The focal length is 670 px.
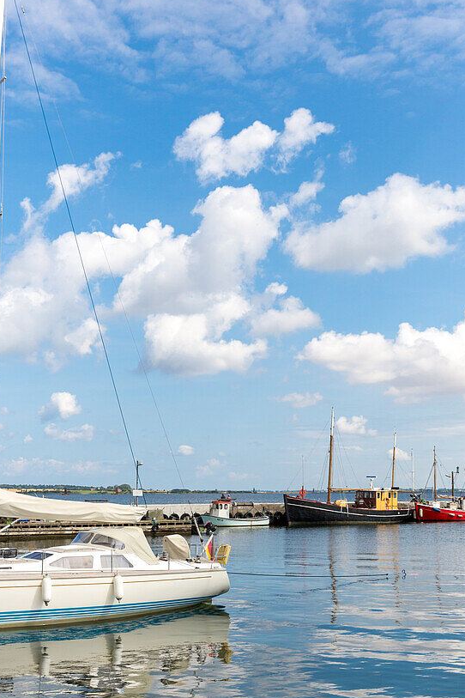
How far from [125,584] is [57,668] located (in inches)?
193

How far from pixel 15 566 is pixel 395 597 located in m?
16.8

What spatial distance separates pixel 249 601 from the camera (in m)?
27.6

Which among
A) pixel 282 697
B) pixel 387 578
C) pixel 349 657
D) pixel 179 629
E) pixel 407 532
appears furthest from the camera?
pixel 407 532

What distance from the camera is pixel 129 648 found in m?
18.8

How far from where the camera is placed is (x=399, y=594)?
29.8 m

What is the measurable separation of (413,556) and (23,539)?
106 ft

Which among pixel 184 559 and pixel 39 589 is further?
pixel 184 559

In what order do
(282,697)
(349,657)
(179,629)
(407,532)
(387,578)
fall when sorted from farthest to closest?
(407,532) → (387,578) → (179,629) → (349,657) → (282,697)

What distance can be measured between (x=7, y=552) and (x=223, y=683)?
10.1 metres

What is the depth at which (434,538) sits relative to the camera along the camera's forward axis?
226ft

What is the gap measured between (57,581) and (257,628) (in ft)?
22.4

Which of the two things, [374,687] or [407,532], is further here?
[407,532]

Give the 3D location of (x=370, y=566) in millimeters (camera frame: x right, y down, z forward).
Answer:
(8625, 13704, 41745)

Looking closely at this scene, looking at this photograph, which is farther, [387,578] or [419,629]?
[387,578]

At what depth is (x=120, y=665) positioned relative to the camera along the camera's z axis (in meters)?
16.8

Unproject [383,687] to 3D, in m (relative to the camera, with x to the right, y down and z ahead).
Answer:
(3.41, 7.69, 14.96)

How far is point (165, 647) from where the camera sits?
750 inches

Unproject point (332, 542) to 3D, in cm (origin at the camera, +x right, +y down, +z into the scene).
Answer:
(944, 1841, 6304)

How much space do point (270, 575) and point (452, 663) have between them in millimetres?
19985

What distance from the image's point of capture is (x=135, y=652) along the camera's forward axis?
60.3 ft

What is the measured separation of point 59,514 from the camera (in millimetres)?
22476

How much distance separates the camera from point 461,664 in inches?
675
